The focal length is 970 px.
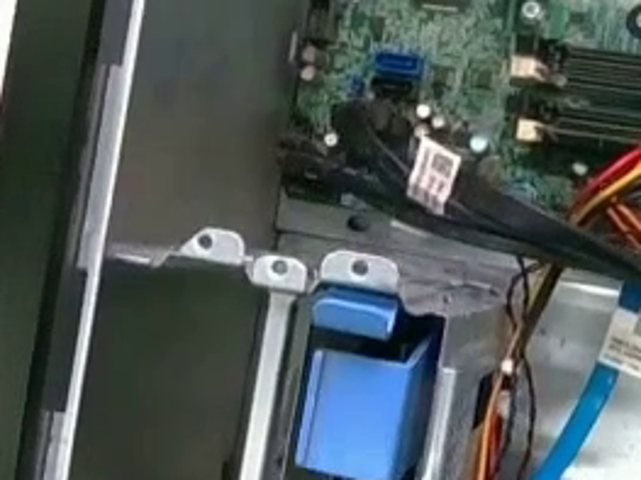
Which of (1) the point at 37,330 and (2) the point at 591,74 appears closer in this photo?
(1) the point at 37,330

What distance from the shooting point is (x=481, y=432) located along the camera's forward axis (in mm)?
280

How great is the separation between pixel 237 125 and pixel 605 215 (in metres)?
0.118

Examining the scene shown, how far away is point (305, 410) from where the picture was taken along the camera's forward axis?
0.682ft

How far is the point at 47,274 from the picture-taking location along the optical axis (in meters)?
0.213

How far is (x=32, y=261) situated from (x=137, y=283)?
70mm

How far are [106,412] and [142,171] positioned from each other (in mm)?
70

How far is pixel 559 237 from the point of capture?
261 millimetres

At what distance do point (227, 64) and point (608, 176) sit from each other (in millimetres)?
116

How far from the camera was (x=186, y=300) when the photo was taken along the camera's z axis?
0.313 m

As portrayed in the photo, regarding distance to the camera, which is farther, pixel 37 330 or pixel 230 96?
pixel 230 96

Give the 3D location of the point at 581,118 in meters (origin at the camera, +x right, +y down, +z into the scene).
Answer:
(0.088, -0.041, 0.320)

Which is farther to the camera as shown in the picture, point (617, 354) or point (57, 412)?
point (617, 354)

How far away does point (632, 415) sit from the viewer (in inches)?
13.22

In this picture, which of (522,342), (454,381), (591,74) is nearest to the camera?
(454,381)

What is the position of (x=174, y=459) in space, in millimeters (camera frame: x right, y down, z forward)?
(-46, 70, 315)

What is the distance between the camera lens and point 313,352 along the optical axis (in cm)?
21.1

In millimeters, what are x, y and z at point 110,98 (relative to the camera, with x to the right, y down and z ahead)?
(-45, -31, 214)

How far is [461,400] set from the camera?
0.227 m

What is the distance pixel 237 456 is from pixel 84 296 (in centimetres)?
17.3

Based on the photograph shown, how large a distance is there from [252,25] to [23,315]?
13.2 centimetres

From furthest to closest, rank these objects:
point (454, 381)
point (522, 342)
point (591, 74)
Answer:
point (591, 74) → point (522, 342) → point (454, 381)

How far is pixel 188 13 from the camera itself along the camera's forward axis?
0.855 ft
